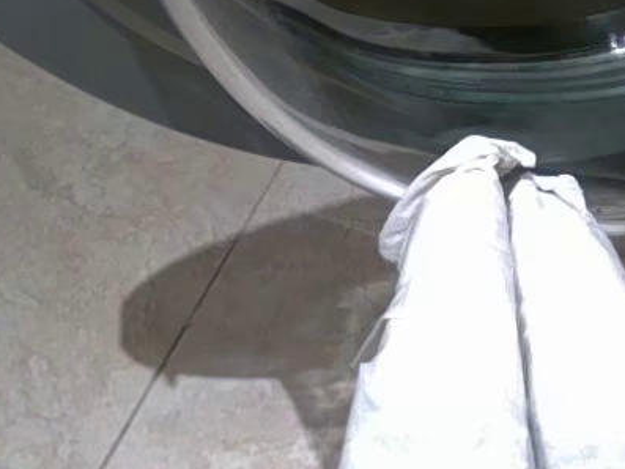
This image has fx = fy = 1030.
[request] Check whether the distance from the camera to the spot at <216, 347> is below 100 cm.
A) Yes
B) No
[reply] A)
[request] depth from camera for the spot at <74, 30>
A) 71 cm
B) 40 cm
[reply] B)
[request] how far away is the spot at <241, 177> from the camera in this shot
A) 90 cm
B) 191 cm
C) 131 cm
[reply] A)
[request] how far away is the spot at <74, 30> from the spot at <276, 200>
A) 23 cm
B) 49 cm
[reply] B)
